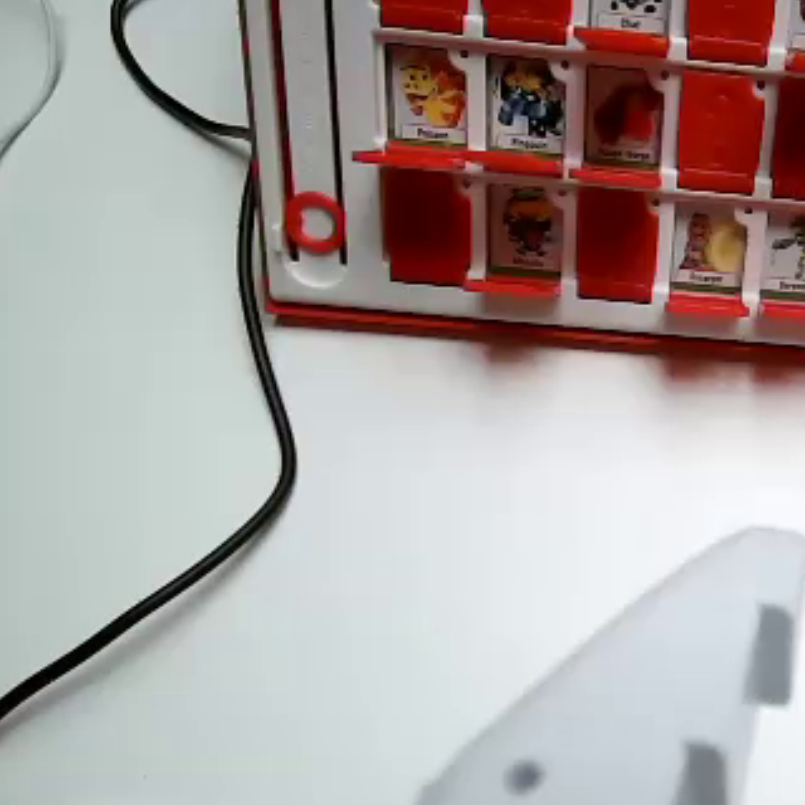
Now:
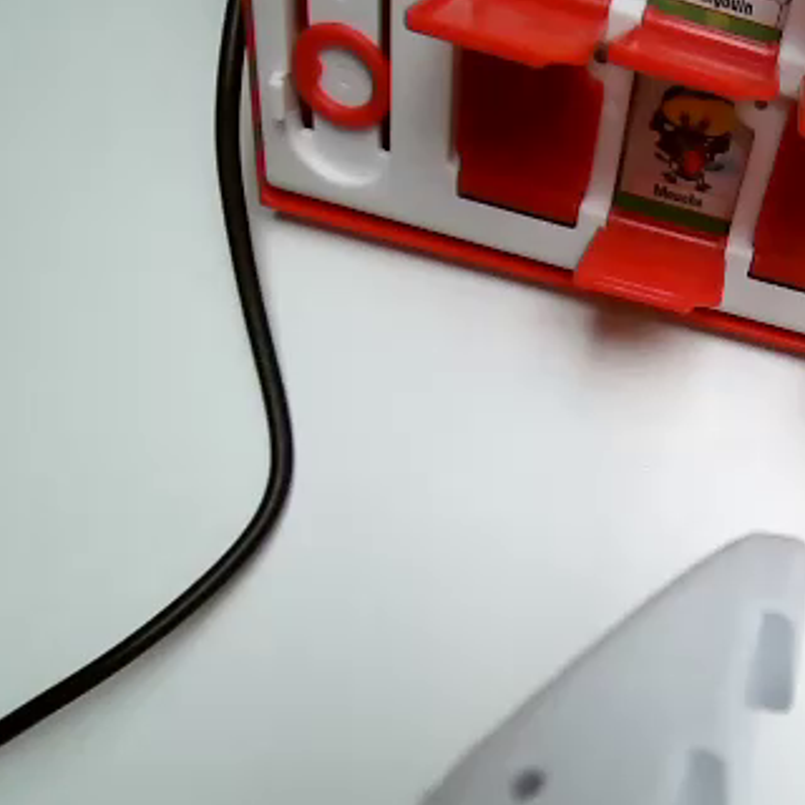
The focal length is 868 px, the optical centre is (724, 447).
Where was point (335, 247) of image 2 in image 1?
[314, 336]
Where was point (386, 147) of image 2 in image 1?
[344, 262]
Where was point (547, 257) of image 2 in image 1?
[451, 313]
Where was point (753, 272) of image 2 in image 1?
[580, 294]
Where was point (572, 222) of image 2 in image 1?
[463, 283]
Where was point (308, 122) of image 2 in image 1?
[295, 256]
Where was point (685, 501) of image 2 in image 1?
[563, 448]
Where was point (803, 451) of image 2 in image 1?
[638, 407]
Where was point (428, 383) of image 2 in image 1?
[382, 403]
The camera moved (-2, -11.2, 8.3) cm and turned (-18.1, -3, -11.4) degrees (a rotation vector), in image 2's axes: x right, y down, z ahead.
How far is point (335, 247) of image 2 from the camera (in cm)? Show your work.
In image 1: (314, 336)
Lens distortion: small
Without the rotation = (314, 336) rotated by (18.1, 3, 11.4) degrees = (387, -42)
Parallax in y = -42 - 247 = -289 px
Pixels from centre = -42 - 447 = -489 px
Depth = (focal length * move down - pixels from centre * move ahead) / parallax = (868 * (-11.2) - (-489) * 8.3) / (-289) = (-9721.6 - (-4058.7)) / (-289) = -5662.9 / (-289) = 19.6 cm
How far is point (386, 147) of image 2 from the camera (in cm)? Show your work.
In image 1: (344, 262)
Lens distortion: small
Without the rotation = (344, 262) rotated by (18.1, 3, 11.4) degrees = (425, -128)
Parallax in y = -128 - 147 = -275 px
Pixels from centre = -128 - 447 = -575 px
Depth = (focal length * move down - pixels from centre * move ahead) / parallax = (868 * (-11.2) - (-575) * 8.3) / (-275) = (-9721.6 - (-4772.5)) / (-275) = -4949.1 / (-275) = 18.0 cm
